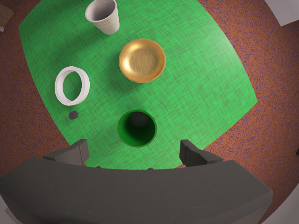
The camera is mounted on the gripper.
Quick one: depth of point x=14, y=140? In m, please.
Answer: Point x=14, y=140 lies at roughly 0.954 m from the camera.
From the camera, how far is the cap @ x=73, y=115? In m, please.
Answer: In this image, the depth of the cap @ x=73, y=115 is roughly 0.272 m.
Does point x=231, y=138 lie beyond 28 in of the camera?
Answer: yes
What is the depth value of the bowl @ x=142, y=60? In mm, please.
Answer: The camera is separated from the bowl @ x=142, y=60 by 272 mm.
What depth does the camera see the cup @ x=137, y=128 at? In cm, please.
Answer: Relative to the camera, the cup @ x=137, y=128 sits at a depth of 28.8 cm.
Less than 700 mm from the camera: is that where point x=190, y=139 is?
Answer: yes
